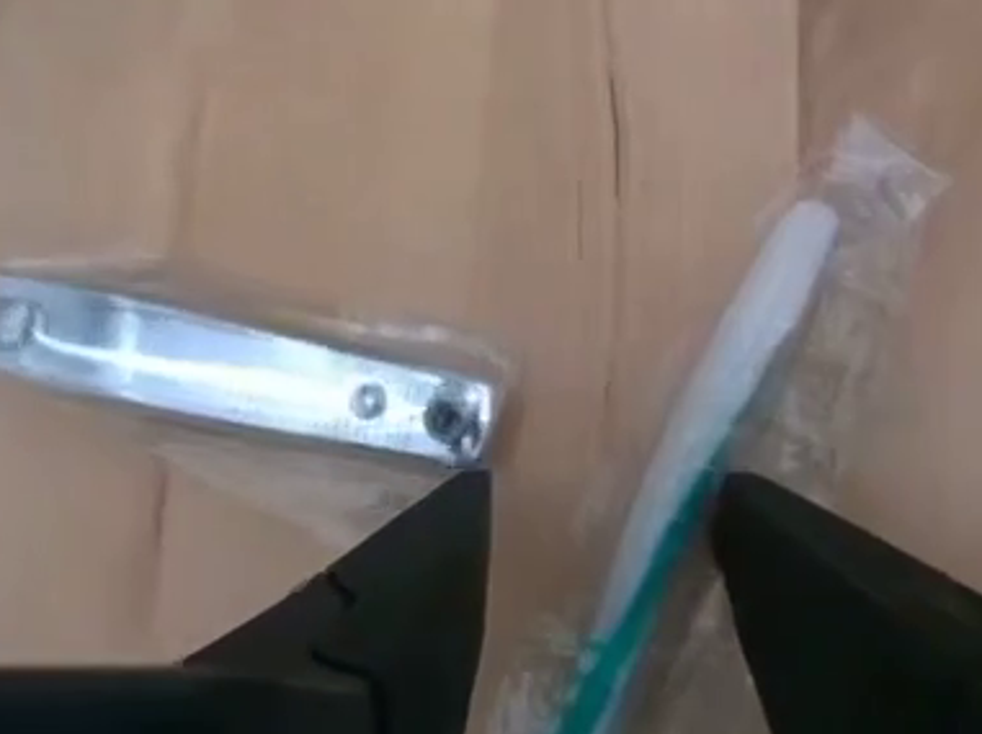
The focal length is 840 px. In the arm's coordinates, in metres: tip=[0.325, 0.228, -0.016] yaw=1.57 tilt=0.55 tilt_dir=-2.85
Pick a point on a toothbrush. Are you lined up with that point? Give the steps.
Toothbrush: at (764, 315)
Where the gripper would land: (627, 502)
Offset right in the image ≈ 0.017 m
Offset up in the image ≈ 0.022 m
Image right, in the arm's axes = (cos(yaw), sin(yaw)) = (cos(1.57), sin(1.57)) = (0.001, 1.000)
Image up, in the arm's axes = (-sin(yaw), cos(yaw)) = (-1.000, 0.001)
Move = offset right × image right + offset up × image up = 0.017 × (0.001, 1.000) + 0.022 × (-1.000, 0.001) = (-0.022, 0.017) m
Target = tip + move = (0.325, 0.228) + (-0.022, 0.017) = (0.303, 0.245) m
Distance to move = √((-0.022)² + 0.017²) = 0.028 m
Lined up (within 0.02 m)? 0.028 ≥ 0.02, so no
